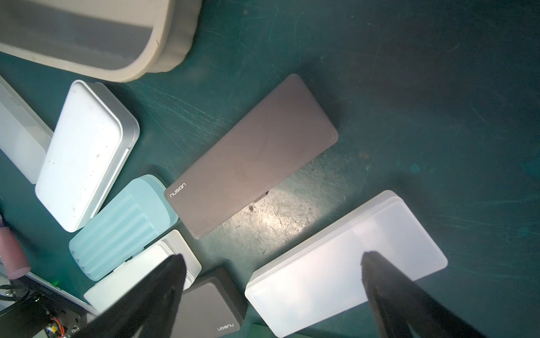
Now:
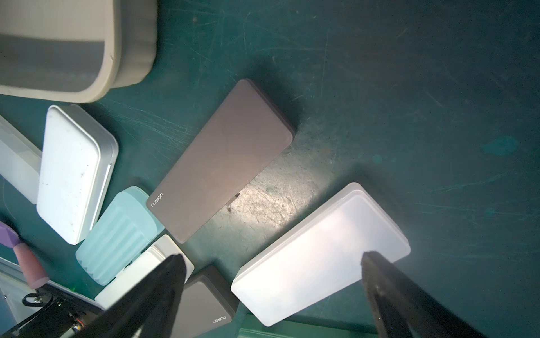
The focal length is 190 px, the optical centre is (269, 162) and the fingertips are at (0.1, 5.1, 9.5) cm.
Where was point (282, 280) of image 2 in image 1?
[302, 287]
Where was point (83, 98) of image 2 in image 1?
[116, 77]
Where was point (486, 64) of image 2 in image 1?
[533, 86]
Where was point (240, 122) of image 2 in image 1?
[284, 116]
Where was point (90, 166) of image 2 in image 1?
[109, 148]
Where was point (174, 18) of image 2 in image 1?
[224, 8]
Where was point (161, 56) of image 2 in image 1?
[197, 48]
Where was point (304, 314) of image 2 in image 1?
[318, 328]
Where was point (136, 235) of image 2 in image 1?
[144, 227]
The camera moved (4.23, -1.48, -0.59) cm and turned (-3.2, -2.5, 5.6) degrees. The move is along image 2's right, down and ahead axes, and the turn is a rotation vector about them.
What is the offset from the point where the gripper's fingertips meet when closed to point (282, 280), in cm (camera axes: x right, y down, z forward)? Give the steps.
Same point in image 1: (302, 287)
Lens distortion: small
Without the rotation = (302, 287) rotated by (3.2, 2.5, -5.6) degrees = (321, 269)
Disparity in x = 321 - 282 = 39 px
Pixels from centre = 321 - 269 = 52 px
Depth = (focal length * move right - pixels from centre * move ahead) / disparity = (190 * 4.23 - 52 * (-0.59)) / 39 = (803.7 - (-30.68)) / 39 = 834.38 / 39 = 21.4 cm
Right of the camera: about 1.5 cm
Down from the camera: about 12.4 cm
From the fingertips = (right, down, depth) - fingertips = (1.5, 12.4, 21.4) - (0.1, 5.1, 9.5) = (1.4, 7.3, 11.9) cm
Between the fingers? no
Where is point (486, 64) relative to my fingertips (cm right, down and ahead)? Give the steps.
Same point in image 1: (533, 86)
Lens distortion: small
Without the rotation = (533, 86) rotated by (3.2, 2.5, -5.6) degrees = (557, 39)
Disparity in x = 557 - 486 = 71 px
Pixels from centre = 557 - 269 = 288 px
Depth = (focal length * move right - pixels from centre * move ahead) / disparity = (190 * 4.23 - 288 * (-0.59)) / 71 = (803.7 - (-169.92)) / 71 = 973.62 / 71 = 13.7 cm
Right of the camera: about 15.8 cm
Down from the camera: about -6.6 cm
From the fingertips = (right, down, depth) - fingertips = (15.8, -6.6, 13.7) - (0.1, 5.1, 9.5) = (15.7, -11.7, 4.2) cm
Between the fingers? no
